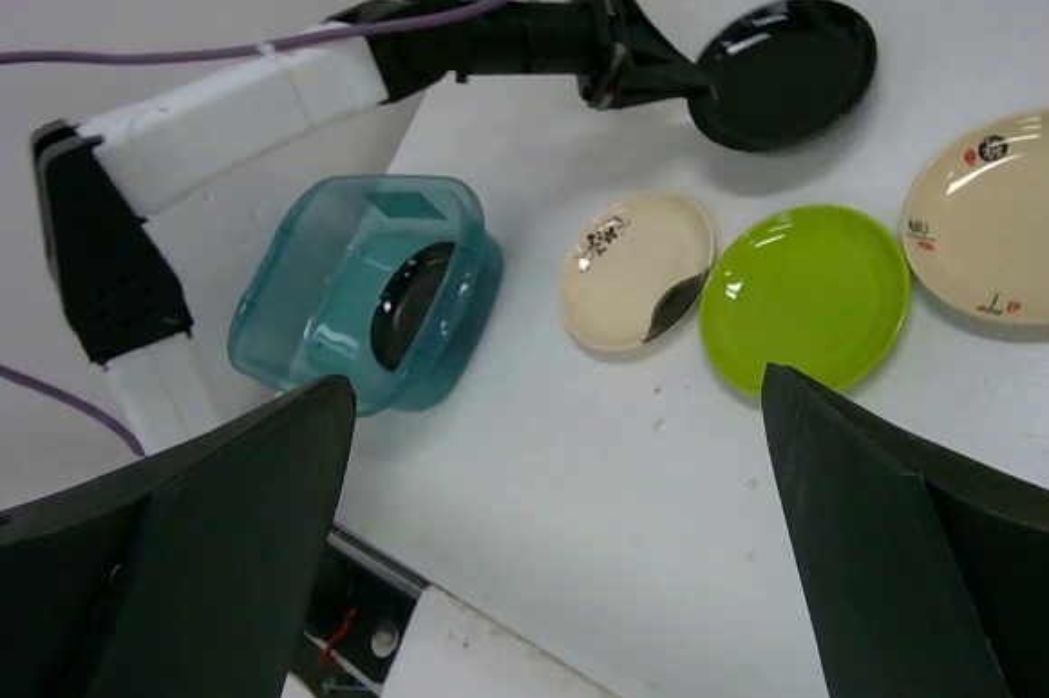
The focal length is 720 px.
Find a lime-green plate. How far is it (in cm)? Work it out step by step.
Pixel: (805, 295)
Edges: (702, 304), (908, 291)
Apparent size = √((908 − 702)² + (304 − 291)²) = 206 px
True size ≈ 14.5 cm
Depth = focal length × true size ÷ apparent size = 720 × 14.5 ÷ 206 = 50.7 cm
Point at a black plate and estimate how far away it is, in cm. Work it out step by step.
Pixel: (789, 69)
Edges: (692, 118), (870, 29)
Apparent size = √((870 − 692)² + (118 − 29)²) = 199 px
True size ≈ 14.9 cm
Depth = focal length × true size ÷ apparent size = 720 × 14.9 ÷ 199 = 53.9 cm
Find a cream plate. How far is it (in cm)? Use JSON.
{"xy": [1031, 219], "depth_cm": 44.3}
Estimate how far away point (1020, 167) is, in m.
0.461
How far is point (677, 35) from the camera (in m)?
0.724
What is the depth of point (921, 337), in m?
0.453
